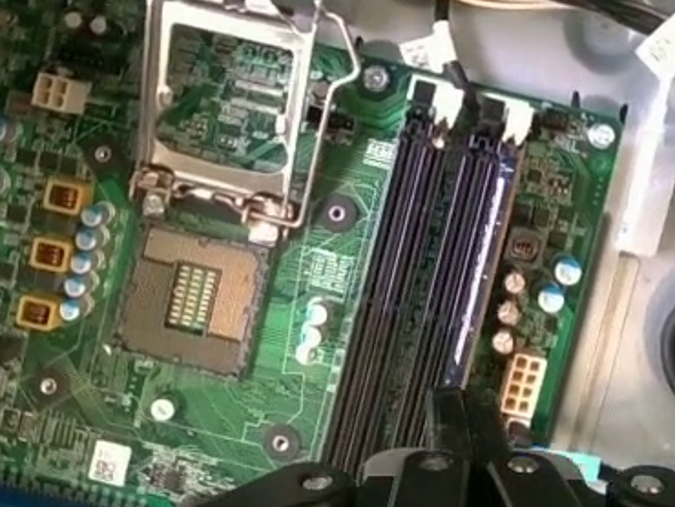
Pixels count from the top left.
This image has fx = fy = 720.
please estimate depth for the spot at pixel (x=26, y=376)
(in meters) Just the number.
0.241
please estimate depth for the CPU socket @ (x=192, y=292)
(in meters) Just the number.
0.232
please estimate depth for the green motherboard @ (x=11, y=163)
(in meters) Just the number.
0.232
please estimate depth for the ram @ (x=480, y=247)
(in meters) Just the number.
0.207
